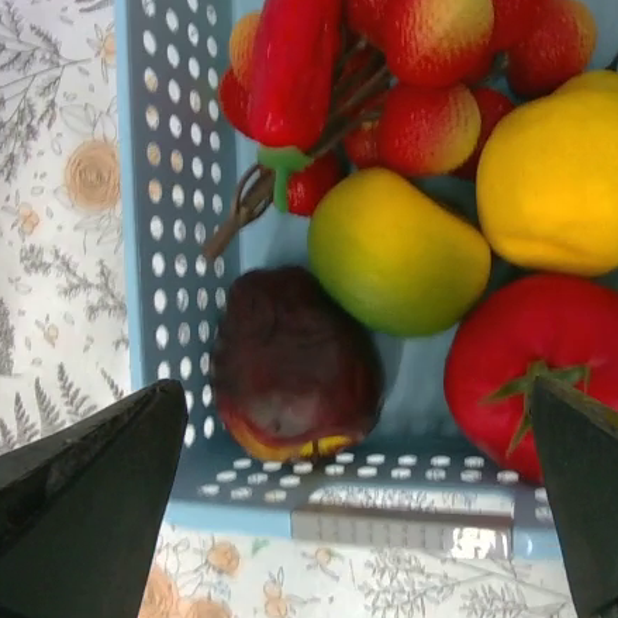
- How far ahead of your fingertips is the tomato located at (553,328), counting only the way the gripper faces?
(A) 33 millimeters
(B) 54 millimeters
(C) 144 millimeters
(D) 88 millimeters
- B
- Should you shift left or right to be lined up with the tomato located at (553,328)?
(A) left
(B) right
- B
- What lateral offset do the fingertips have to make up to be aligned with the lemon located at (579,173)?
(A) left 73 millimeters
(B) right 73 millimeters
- B
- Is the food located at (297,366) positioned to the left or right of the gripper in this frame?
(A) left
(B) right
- A
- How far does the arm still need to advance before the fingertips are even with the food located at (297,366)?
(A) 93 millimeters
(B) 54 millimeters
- B
